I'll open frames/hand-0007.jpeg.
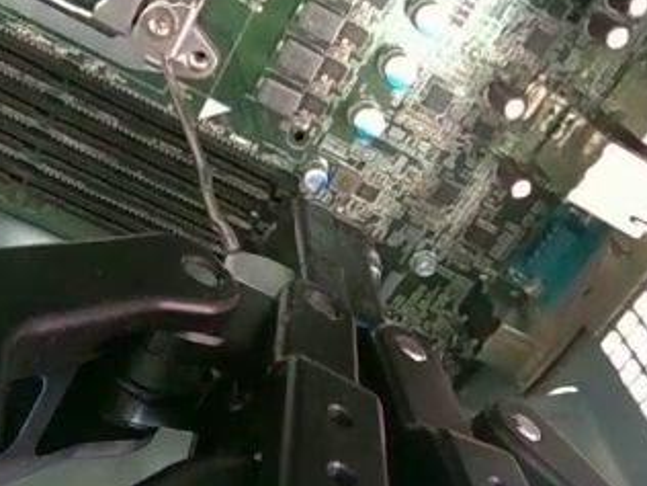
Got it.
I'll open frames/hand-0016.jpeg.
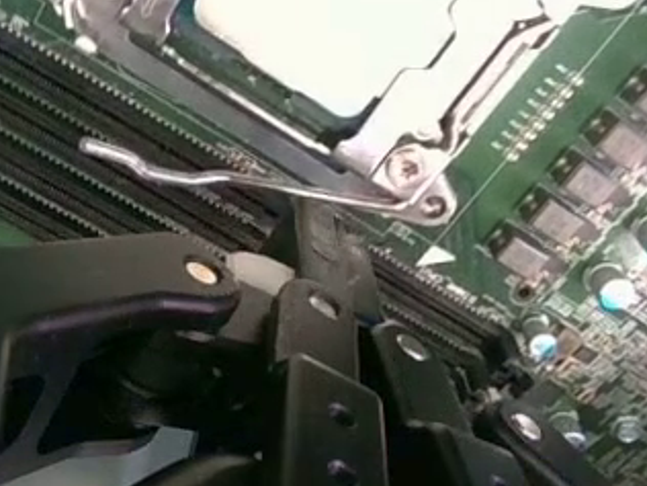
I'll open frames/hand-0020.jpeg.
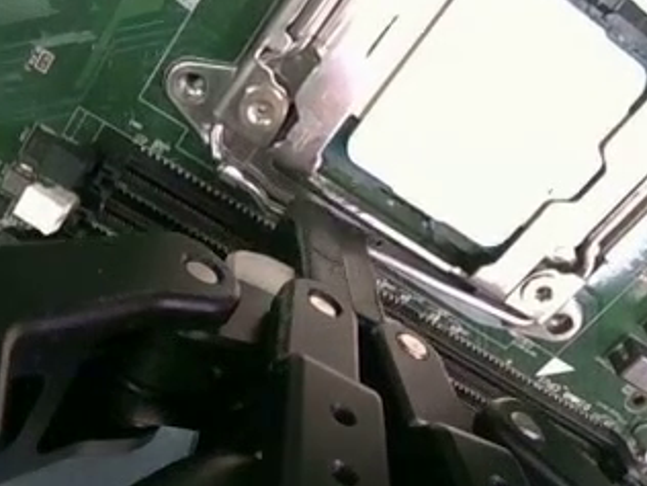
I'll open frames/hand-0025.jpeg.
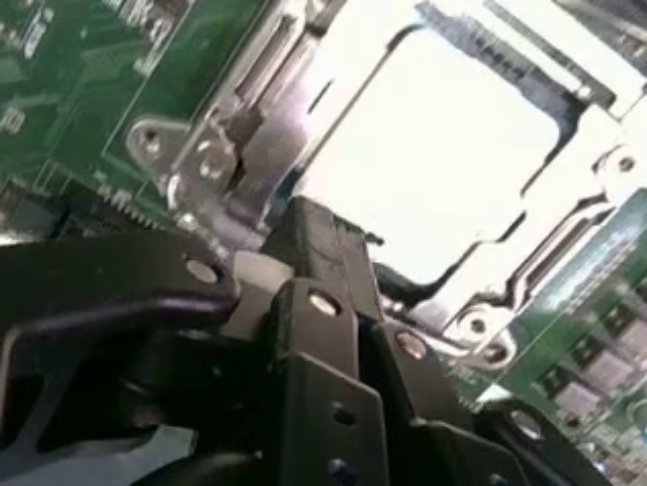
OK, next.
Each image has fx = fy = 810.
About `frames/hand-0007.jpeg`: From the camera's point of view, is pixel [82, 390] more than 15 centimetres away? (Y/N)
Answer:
N.
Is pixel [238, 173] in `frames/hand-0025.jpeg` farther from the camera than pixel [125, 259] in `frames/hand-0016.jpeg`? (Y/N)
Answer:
Y.
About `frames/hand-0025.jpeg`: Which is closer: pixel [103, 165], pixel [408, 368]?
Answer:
Pixel [408, 368].
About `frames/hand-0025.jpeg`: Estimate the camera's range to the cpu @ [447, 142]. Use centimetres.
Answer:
16.5 centimetres.
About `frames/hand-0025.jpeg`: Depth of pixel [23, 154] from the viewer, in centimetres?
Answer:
16.6 centimetres.
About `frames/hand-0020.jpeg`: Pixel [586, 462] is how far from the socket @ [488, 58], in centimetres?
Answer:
7.1 centimetres.
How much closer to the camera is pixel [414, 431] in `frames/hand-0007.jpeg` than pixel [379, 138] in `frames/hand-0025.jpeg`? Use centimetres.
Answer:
5.9 centimetres.
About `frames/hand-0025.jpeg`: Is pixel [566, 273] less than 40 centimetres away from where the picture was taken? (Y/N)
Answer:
Y.
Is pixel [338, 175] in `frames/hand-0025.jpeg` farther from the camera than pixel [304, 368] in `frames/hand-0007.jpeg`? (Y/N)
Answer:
Y.
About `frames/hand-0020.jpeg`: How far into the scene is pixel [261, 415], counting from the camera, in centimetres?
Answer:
9.5 centimetres.
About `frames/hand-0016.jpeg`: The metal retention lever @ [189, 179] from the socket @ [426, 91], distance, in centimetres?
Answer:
5.2 centimetres.
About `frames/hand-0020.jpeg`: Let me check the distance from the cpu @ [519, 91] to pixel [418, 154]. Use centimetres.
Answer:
2.1 centimetres.
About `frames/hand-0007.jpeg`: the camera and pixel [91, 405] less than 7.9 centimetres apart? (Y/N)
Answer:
N.
